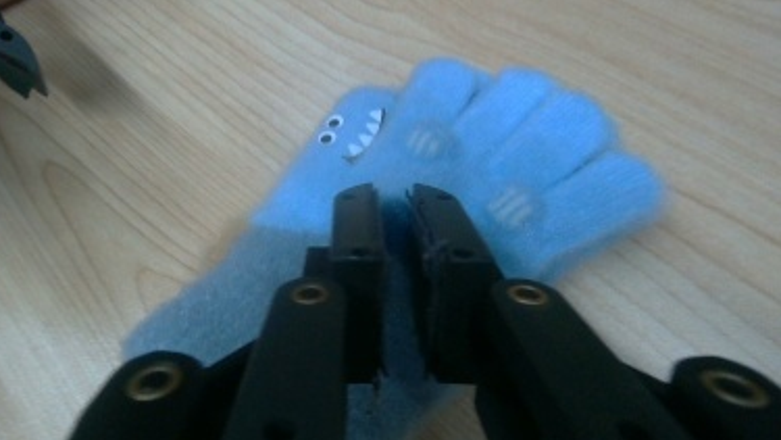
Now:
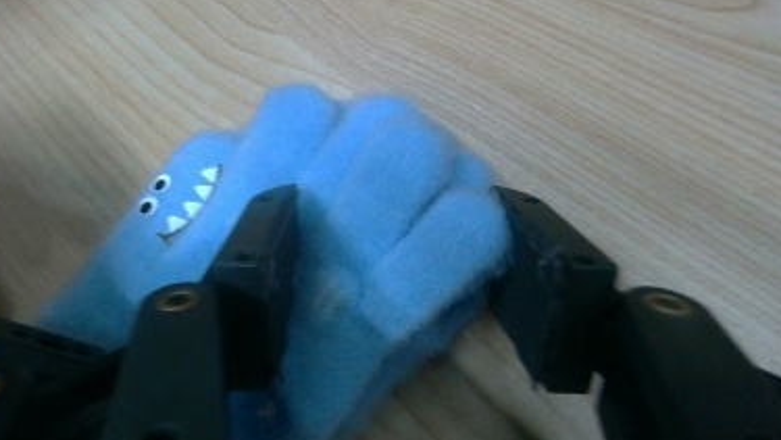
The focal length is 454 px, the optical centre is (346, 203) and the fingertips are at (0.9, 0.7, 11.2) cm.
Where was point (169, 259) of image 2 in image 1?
[356, 175]
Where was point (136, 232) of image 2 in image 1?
[322, 156]
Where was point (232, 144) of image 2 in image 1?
[391, 97]
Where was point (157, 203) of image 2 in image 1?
[335, 135]
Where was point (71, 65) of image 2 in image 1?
[202, 35]
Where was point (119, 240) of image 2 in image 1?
[309, 163]
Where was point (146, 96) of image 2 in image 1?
[281, 63]
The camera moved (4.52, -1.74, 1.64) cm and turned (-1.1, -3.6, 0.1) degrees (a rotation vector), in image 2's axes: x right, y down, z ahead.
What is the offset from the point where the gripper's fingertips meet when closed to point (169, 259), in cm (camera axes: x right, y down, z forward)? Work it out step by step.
Same point in image 1: (356, 175)
Lens distortion: small
Corrected for the turn = (356, 175) rotated by (1.1, 3.6, -0.1) degrees = (385, 166)
Disparity in x = 385 − 169 = 216 px
Pixels from centre = 385 − 346 = 39 px
Depth = (focal length × move right − pixels from centre × move ahead) / disparity = (454 × 4.52 − 39 × 1.64) / 216 = (2052.08 − 63.96) / 216 = 1988.12 / 216 = 9.2 cm
Right of the camera = (x − centre x) × depth / focal length = (169 − 346) × 9.2 / 454 = -3.6 cm
Down from the camera = (y − centre y) × depth / focal length = (259 − 203) × 9.2 / 454 = 1.1 cm
Offset = (right, down, depth) − fingertips = (-3.6, 1.1, 9.2) − (0.9, 0.7, 11.2) = (-4.5, 0.4, -2.0) cm
Between the fingers? maybe
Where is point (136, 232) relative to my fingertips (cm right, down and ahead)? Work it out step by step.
Same point in image 1: (322, 156)
Lens distortion: small
Corrected for the turn = (322, 156) rotated by (1.1, 3.6, -0.1) degrees = (350, 147)
Disparity in x = 350 − 136 = 214 px
Pixels from centre = 350 − 346 = 4 px
Depth = (focal length × move right − pixels from centre × move ahead) / disparity = (454 × 4.52 − 4 × 1.64) / 214 = (2052.08 − 6.56) / 214 = 2045.52 / 214 = 9.6 cm
Right of the camera = (x − centre x) × depth / focal length = (136 − 346) × 9.6 / 454 = -4.4 cm
Down from the camera = (y − centre y) × depth / focal length = (232 − 203) × 9.6 / 454 = 0.6 cm
Offset = (right, down, depth) − fingertips = (-4.4, 0.6, 9.6) − (0.9, 0.7, 11.2) = (-5.3, -0.1, -1.6) cm
Between the fingers? no
